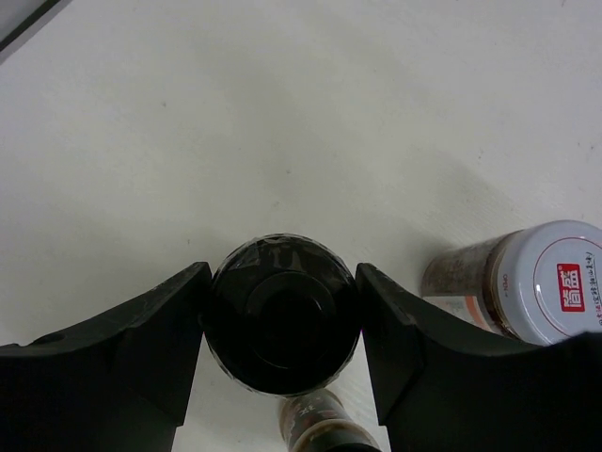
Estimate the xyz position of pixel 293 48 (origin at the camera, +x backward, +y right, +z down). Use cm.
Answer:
(-27.3, 0.0, -13.7)

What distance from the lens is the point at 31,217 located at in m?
0.23

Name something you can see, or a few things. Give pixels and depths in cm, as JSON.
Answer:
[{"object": "black-capped bottle", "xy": [282, 330], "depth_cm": 11.6}]

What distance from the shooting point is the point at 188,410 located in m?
0.22

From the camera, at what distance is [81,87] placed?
251mm

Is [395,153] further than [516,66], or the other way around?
[516,66]

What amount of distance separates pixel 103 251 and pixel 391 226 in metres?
0.19

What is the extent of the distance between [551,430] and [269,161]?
0.23 meters

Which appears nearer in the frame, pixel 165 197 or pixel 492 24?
pixel 165 197

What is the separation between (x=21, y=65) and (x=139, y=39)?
0.265 ft

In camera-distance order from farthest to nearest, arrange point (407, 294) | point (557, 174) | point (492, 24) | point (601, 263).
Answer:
point (492, 24) → point (557, 174) → point (601, 263) → point (407, 294)

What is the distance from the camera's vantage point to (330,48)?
27.6cm

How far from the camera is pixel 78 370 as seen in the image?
0.06 m

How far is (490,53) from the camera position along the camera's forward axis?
291 millimetres

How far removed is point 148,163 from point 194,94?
59 mm

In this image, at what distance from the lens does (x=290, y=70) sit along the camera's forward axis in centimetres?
26.9

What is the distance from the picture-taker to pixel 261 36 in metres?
0.27

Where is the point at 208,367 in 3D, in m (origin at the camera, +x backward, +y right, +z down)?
(-0.225, -0.053, 0.084)
